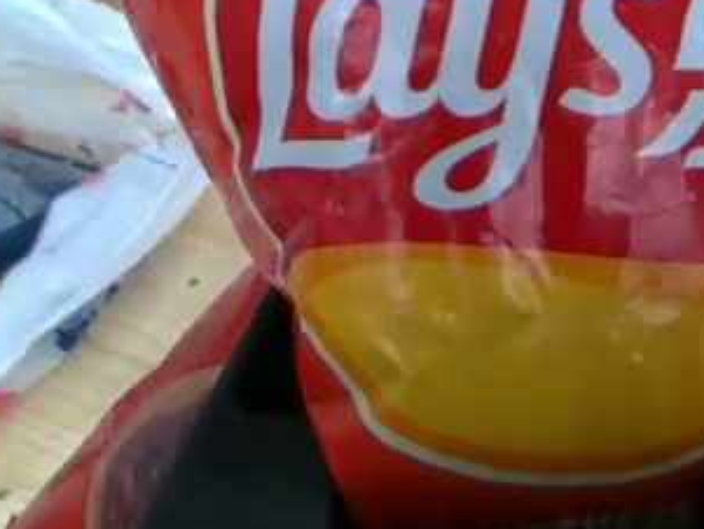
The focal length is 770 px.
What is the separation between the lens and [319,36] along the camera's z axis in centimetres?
6.3

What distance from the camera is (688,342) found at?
69 millimetres

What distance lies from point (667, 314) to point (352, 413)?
0.101ft

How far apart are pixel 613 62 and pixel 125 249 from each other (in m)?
0.261

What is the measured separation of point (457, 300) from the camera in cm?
6.7

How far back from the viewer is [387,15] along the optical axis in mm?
61

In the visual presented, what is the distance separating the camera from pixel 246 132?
2.78 inches

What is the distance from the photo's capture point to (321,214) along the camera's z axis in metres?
0.070

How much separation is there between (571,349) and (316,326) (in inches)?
0.94

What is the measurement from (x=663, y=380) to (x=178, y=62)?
0.054 meters

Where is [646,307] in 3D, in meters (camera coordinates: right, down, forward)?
(0.027, 0.004, 0.067)

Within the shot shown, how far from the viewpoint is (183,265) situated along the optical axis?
0.367 m

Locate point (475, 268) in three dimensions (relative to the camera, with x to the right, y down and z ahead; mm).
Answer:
(11, 0, 66)

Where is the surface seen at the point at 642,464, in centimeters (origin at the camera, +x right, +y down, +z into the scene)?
(2.8, 1.9, 7.3)

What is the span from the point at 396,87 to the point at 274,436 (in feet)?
0.127

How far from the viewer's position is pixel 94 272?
0.287 meters

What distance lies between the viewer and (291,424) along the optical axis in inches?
3.24
